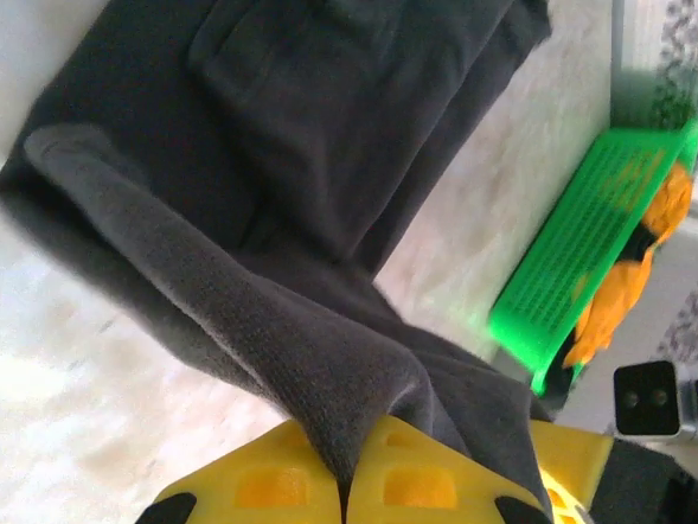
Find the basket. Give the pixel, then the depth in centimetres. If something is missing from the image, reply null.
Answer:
<586, 247>, 55 centimeters
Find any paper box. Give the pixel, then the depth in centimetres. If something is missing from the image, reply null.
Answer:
null
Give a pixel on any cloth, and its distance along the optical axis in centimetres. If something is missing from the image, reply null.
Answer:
<313, 377>, 8 centimeters
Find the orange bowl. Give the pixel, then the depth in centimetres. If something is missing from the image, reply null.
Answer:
null
